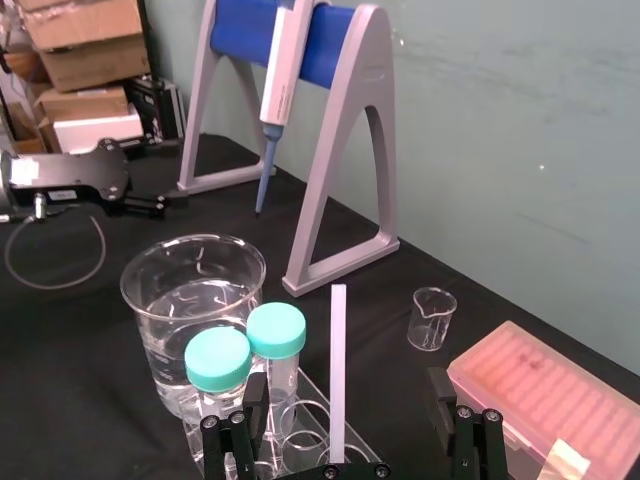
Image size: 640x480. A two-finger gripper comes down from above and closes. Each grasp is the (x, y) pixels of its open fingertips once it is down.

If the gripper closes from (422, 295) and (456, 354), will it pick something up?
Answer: Yes

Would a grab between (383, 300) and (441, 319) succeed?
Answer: No

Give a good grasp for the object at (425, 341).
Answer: [[397, 314], [459, 334]]

